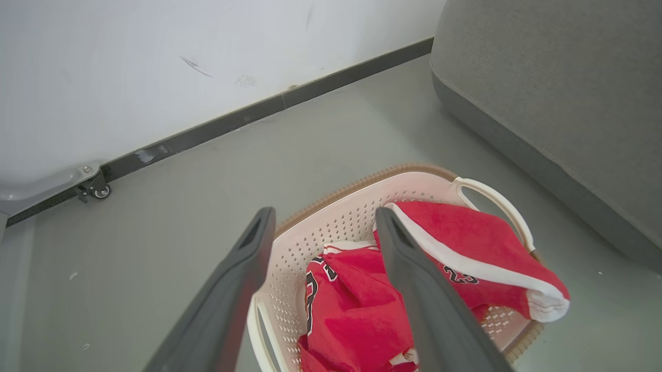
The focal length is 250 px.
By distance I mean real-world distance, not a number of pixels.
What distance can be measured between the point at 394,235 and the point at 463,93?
0.506 metres

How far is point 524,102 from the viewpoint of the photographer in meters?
0.378

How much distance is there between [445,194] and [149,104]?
0.616 metres

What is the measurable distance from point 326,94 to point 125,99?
1.551ft

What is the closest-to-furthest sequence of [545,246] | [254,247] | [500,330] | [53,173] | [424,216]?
[254,247] < [500,330] < [424,216] < [545,246] < [53,173]

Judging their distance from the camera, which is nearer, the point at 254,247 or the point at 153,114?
the point at 254,247

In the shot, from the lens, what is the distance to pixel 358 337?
0.273 m

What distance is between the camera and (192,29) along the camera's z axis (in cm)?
47.2

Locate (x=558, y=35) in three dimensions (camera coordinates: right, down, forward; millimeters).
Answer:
(294, -210, 304)

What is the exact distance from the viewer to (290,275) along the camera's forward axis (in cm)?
36.1

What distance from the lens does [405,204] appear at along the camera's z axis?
370 millimetres

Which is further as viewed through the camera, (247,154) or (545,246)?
(247,154)

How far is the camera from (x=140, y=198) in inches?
22.08

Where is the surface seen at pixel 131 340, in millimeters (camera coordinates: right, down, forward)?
(-330, 238, 398)

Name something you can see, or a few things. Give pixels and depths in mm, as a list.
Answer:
- red jersey (357, 314): 281 mm

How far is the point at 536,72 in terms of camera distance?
13.53 inches

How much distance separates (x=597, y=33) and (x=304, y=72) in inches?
21.71

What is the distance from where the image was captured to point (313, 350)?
0.279 metres
